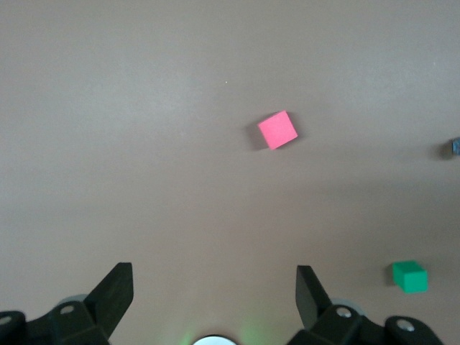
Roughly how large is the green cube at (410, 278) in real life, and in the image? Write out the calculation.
Actual size: about 7.0 cm
Opposite edges: (410, 261), (410, 292)
Size in the image = 292 - 261 = 31 px
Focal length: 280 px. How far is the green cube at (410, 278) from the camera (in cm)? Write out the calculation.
Distance from the camera = focal length * actual size / size in the image = 280 * 7.0 / 31 = 63.2 cm
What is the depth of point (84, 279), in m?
0.706
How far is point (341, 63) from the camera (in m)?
0.579
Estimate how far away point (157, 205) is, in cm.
65.9
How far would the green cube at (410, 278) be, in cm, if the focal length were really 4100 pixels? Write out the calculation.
Distance from the camera = focal length * actual size / size in the image = 4100 * 7.0 / 31 = 925.8 cm
